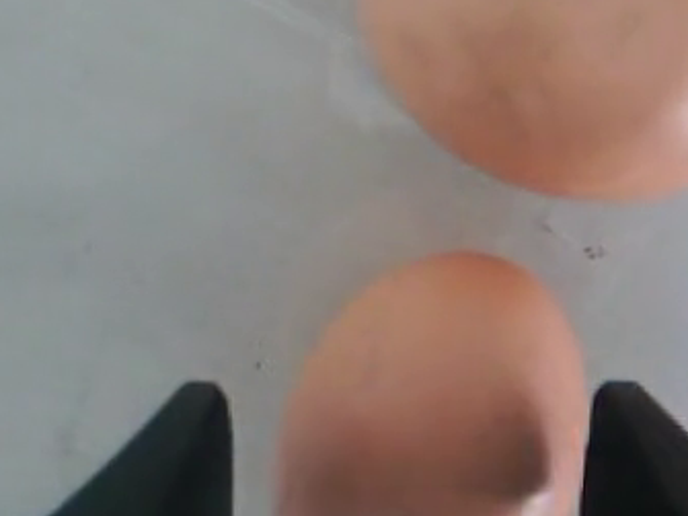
Q1. Roughly how far is the spot at <157, 161> from the spot at <315, 210> in the actual scene in millimeters?
A1. about 25 mm

Q2. Depth comparison between the spot at <157, 161> and the spot at <376, 325>: which is farther?
A2. the spot at <157, 161>

Q3. Is the spot at <434, 389> farther from the camera than the spot at <72, 356>?
A3. no

Q4. What distance is the spot at <298, 270> from the camera at in millimeters?
A4. about 161 mm

Q5. how far away is the spot at <309, 276> from the camera in this shot
Give it in millimeters.
A5. about 161 mm

Q6. From the camera, how far is the spot at <315, 210> in millimeters?
A6. about 159 mm

